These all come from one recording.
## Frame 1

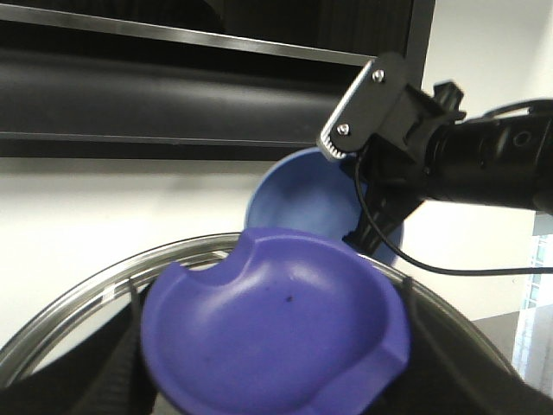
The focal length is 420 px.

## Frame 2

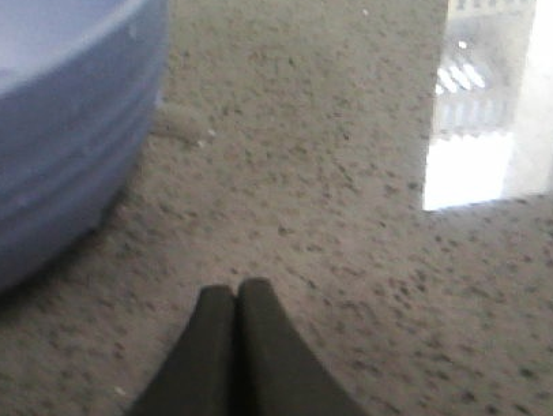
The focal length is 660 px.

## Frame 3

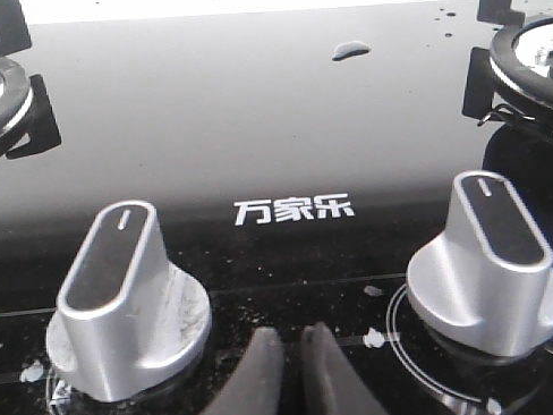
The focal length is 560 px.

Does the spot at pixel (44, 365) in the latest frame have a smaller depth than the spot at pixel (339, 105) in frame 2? yes
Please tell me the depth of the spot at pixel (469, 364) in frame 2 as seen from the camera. approx. 15.1 cm
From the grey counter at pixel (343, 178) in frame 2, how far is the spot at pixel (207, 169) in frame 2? approx. 4.2 cm
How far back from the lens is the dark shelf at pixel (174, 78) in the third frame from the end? approx. 46.4 cm
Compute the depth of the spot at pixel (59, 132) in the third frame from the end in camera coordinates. approx. 40.7 cm
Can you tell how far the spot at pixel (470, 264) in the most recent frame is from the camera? approx. 14.5 cm
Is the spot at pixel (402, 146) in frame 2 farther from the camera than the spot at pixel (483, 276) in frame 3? yes
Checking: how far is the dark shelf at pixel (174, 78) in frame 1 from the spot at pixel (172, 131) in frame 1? approx. 5.9 cm
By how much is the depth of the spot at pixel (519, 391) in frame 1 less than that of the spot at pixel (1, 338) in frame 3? 11.2 cm
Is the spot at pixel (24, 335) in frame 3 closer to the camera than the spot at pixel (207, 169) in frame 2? yes
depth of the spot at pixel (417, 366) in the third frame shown approx. 15.7 cm
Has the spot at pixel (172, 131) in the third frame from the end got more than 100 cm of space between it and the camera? no
